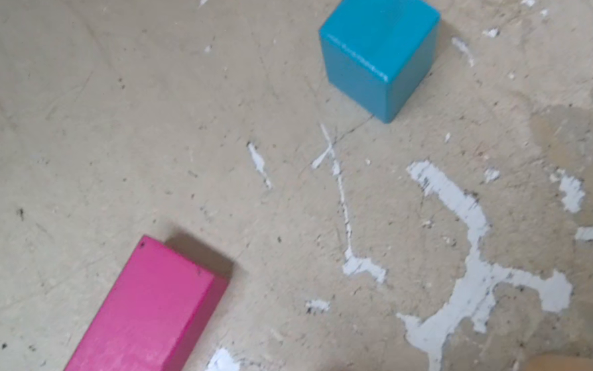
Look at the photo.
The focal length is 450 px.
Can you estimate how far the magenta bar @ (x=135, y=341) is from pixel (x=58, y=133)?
8.6 centimetres
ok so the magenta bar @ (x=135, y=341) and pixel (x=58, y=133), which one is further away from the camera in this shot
pixel (x=58, y=133)
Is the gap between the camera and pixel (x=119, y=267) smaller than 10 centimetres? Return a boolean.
false
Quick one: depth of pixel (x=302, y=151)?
17.5 centimetres
